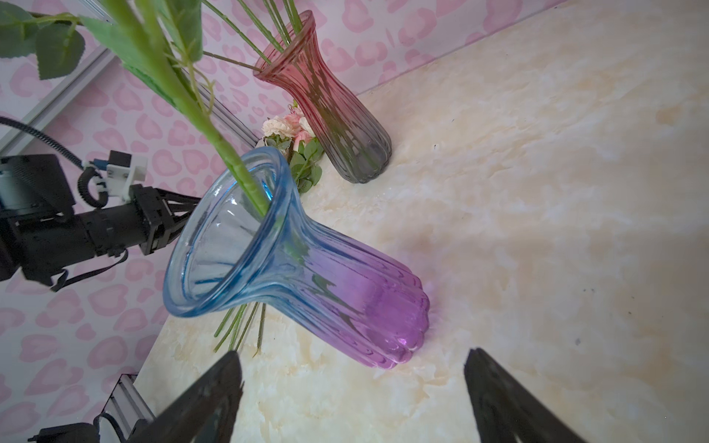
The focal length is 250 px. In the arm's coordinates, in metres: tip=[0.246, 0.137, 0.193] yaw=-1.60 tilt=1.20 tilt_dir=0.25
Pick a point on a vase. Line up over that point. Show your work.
Vase: pixel (279, 260)
Going straight down, the gripper lands at: (470, 394)
Gap right in the picture ~ -0.031 m
Gap up in the picture ~ 0.044 m
Picture right, in the arm's axes = (cos(yaw), sin(yaw)) = (cos(-1.60), sin(-1.60)) = (-0.029, -1.000)
Picture up, in the arm's axes = (-sin(yaw), cos(yaw)) = (1.000, -0.029)
Move = gap right * picture right + gap up * picture up = -0.031 * (-0.029, -1.000) + 0.044 * (1.000, -0.029) = (0.045, 0.030) m
Goal = tip + move = (0.246, 0.137) + (0.045, 0.030) = (0.291, 0.167) m
Length of the move = sqrt(0.045**2 + 0.030**2) = 0.054 m
Lined up to begin with (within 0.02 m)? 0.054 >= 0.02, so no
